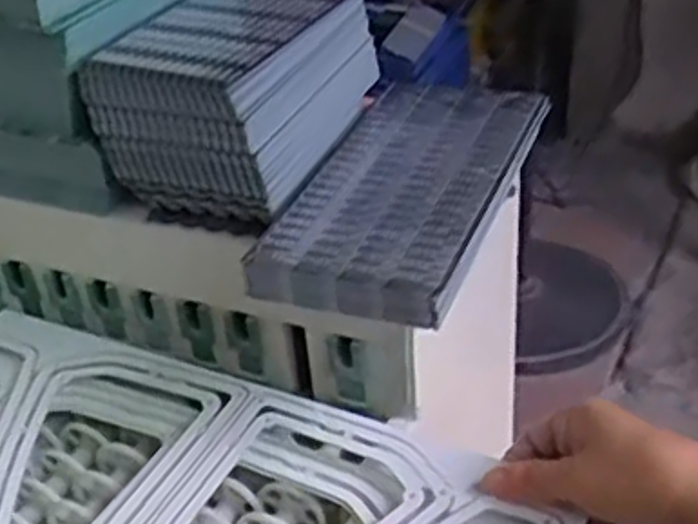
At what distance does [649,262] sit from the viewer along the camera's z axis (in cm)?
246.6

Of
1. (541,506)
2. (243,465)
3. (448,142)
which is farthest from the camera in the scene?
(448,142)

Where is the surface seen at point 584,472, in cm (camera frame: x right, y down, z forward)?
(11.6, 10.3, 49.7)

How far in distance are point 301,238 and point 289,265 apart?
0.023 meters

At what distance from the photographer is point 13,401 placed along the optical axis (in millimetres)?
619

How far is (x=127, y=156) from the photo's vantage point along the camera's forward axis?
59.1 cm

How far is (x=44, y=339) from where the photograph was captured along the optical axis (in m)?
0.665

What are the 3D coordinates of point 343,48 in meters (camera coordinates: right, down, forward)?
(-0.003, -0.135, 0.660)

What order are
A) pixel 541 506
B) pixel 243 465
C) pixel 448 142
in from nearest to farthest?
pixel 541 506, pixel 243 465, pixel 448 142

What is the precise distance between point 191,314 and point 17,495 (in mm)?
151

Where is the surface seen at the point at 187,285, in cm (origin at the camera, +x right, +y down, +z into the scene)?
(-10.0, 1.5, 63.5)

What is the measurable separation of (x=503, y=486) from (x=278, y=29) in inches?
11.26

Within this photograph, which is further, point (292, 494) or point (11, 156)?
point (11, 156)

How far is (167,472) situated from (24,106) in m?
0.242

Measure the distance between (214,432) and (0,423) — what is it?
137 millimetres

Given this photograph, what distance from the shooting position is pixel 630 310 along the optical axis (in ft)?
7.569

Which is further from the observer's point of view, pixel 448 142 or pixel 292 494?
pixel 448 142

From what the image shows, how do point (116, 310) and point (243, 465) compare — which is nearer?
point (243, 465)

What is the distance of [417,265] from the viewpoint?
20.44 inches

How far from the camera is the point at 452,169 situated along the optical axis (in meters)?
0.604

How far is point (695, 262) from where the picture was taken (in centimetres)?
248.4

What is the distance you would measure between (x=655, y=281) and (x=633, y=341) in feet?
0.968

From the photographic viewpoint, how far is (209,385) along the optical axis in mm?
616
